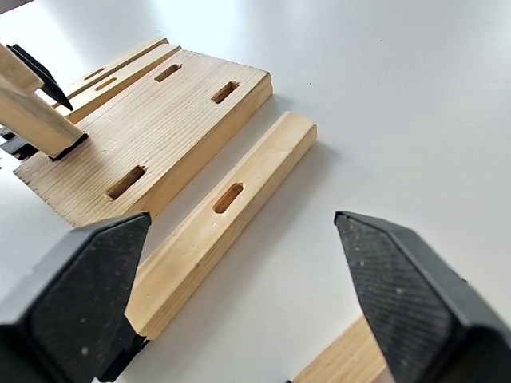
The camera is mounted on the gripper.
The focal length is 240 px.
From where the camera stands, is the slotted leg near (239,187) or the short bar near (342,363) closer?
the short bar
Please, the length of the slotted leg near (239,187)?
19.8 cm
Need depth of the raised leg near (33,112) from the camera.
19.6 cm
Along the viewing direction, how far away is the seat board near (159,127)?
22.4 cm
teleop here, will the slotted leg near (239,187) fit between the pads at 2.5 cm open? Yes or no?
no
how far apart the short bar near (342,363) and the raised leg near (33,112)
28.3 cm
